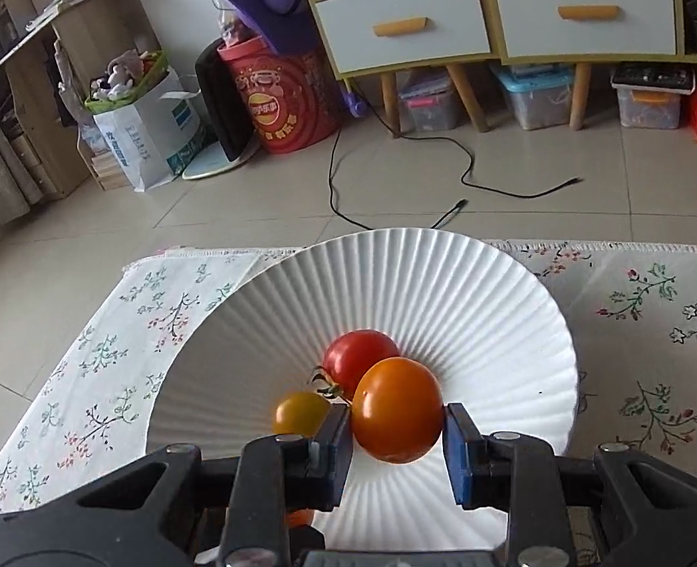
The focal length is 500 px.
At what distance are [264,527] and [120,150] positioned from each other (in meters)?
1.617

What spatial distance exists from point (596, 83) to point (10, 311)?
175.0 centimetres

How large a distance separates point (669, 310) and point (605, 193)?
2.224 ft

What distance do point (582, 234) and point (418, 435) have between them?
731 mm

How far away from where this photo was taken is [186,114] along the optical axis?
1469mm

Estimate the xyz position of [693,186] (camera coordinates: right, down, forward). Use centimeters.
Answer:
(62.8, -18.8, 73.8)

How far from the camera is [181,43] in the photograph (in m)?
1.465

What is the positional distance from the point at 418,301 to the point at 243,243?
0.867 m

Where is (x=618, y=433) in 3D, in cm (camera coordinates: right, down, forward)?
(12.0, 6.7, 19.1)

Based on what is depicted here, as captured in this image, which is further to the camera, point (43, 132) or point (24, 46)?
point (43, 132)

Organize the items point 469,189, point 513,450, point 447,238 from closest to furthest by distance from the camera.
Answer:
point 513,450
point 447,238
point 469,189

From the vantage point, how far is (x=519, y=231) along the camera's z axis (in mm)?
807

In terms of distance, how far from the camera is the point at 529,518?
63 mm

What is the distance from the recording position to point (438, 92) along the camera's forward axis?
106.0cm

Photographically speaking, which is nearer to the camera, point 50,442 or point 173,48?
point 50,442

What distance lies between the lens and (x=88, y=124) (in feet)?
4.841

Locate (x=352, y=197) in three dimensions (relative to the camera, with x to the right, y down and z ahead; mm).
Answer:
(8, -184, 1048)

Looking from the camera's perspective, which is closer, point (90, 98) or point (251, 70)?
point (251, 70)

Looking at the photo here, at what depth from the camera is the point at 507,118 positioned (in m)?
1.078

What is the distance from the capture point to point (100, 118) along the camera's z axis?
1.349 meters

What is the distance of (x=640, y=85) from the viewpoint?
32.00 inches

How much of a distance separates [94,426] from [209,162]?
48.83 inches

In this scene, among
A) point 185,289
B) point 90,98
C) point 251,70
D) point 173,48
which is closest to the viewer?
point 185,289
